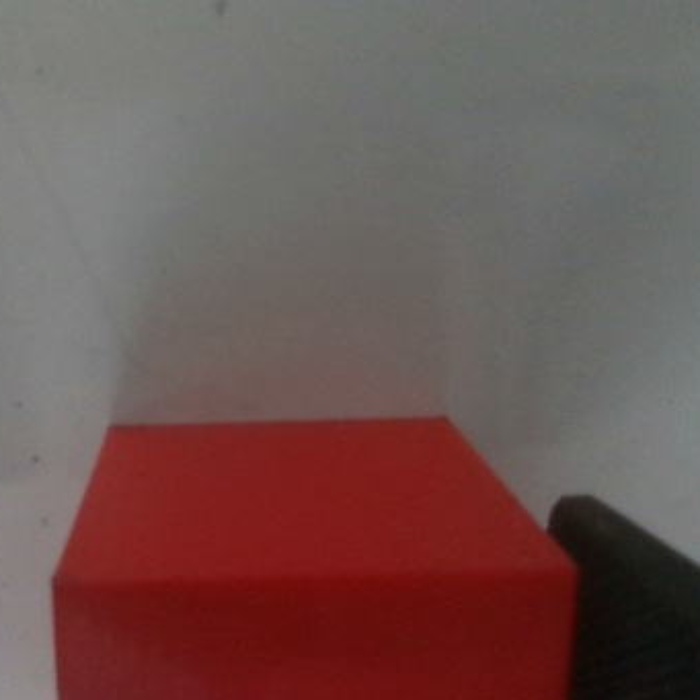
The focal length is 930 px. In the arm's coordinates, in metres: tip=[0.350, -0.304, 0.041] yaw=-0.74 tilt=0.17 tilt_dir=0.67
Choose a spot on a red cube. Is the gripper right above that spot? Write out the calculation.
Red cube: at (310, 563)
Where the gripper would land: (271, 564)
Error right in the image ≈ 0.003 m
Error up in the image ≈ 0.010 m
Image right, in the arm's axes = (cos(yaw), sin(yaw)) = (cos(-0.74), sin(-0.74)) = (0.738, -0.674)
Image up, in the arm's axes = (-sin(yaw), cos(yaw)) = (0.674, 0.738)
Move = error right · image right + error up · image up = 0.003 · (0.738, -0.674) + 0.010 · (0.674, 0.738) = (0.009, 0.005) m
Goal = tip + move = (0.350, -0.304) + (0.009, 0.005) = (0.359, -0.299) m
Distance to move = √(0.009² + 0.005²) = 0.010 m
Lined up (within 0.02 m)? 0.010 < 0.02, so yes
